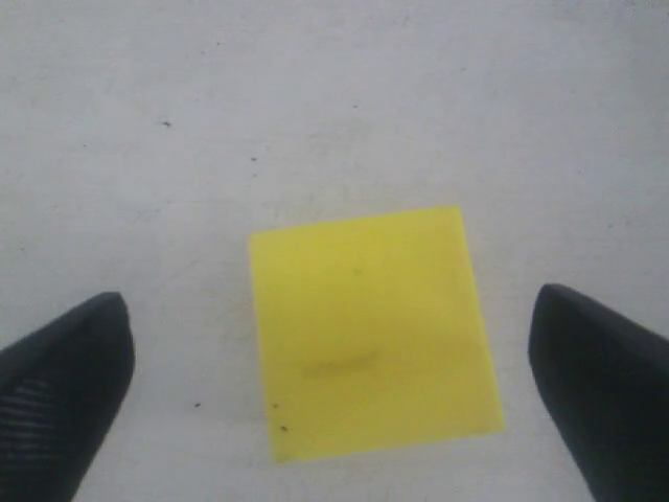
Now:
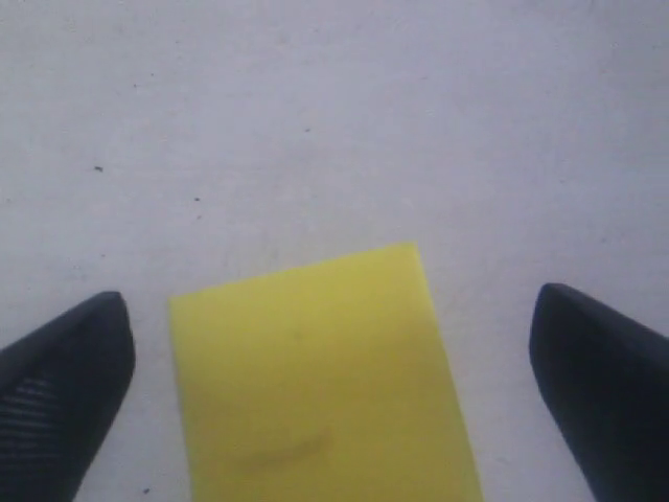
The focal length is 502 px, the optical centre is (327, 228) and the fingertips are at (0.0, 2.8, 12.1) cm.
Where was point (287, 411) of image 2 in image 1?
[346, 332]
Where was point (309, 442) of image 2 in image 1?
[363, 358]
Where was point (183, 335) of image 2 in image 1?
[260, 263]
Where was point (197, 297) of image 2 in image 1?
[270, 236]
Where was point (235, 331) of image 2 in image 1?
[303, 264]
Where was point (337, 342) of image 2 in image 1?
[389, 280]
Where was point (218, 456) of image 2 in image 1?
[287, 362]
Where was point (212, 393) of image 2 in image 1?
[284, 312]
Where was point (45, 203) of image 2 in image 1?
[116, 151]
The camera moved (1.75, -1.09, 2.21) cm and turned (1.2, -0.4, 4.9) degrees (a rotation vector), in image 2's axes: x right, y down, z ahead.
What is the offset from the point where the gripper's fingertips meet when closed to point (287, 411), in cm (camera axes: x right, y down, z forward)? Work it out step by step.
Same point in image 1: (346, 332)
Lens distortion: small
Corrected for the turn = (346, 332) rotated by (-1.2, 0.4, -4.9) degrees = (359, 341)
Disparity in x = 359 - 287 = 72 px
Pixels from centre = 359 - 327 = 32 px
Depth = (focal length × move right - pixels from centre × move ahead) / disparity = (502 × 1.75 - 32 × 2.21) / 72 = (878.5 - 70.72) / 72 = 807.78 / 72 = 11.2 cm
Right of the camera = (x - centre x) × depth / focal length = (287 - 327) × 11.2 / 502 = -0.9 cm
Down from the camera = (y - centre y) × depth / focal length = (411 - 228) × 11.2 / 502 = 4.1 cm
From the fingertips = (right, down, depth) - fingertips = (-0.9, 4.1, 11.2) - (0.0, 2.8, 12.1) = (-0.9, 1.3, -0.9) cm
Between the fingers? yes
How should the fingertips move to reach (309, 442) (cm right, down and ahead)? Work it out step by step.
Same point in image 1: (363, 358)
Lens distortion: small
Corrected for the turn = (363, 358) rotated by (-1.2, 0.4, -4.9) degrees = (378, 366)
Disparity in y = 366 - 442 = -76 px
Pixels from centre = 366 - 228 = 138 px
Depth = (focal length × move down - pixels from centre × move ahead) / disparity = (502 × (-1.09) - 138 × 2.21) / (-76) = (-547.18 - 304.98) / (-76) = -852.16 / (-76) = 11.2 cm
Right of the camera = (x - centre x) × depth / focal length = (309 - 327) × 11.2 / 502 = -0.4 cm
Down from the camera = (y - centre y) × depth / focal length = (442 - 228) × 11.2 / 502 = 4.8 cm
From the fingertips = (right, down, depth) - fingertips = (-0.4, 4.8, 11.2) - (0.0, 2.8, 12.1) = (-0.4, 2.0, -0.9) cm
Between the fingers? maybe
